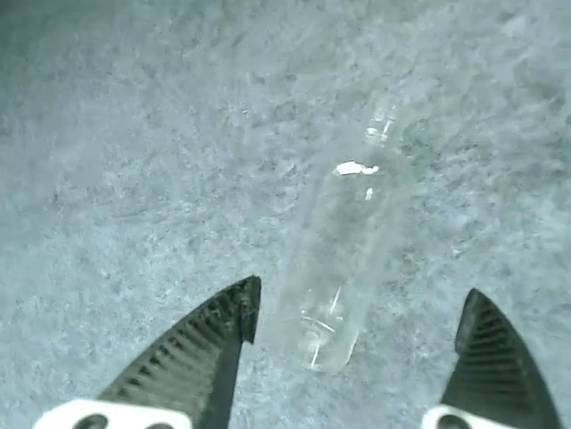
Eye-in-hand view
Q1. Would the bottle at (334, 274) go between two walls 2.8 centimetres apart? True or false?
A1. False.

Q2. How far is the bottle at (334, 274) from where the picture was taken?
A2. The depth of the bottle at (334, 274) is 20.9 centimetres.

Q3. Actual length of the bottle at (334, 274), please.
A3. At full length, the bottle at (334, 274) measures close to 14.0 centimetres.

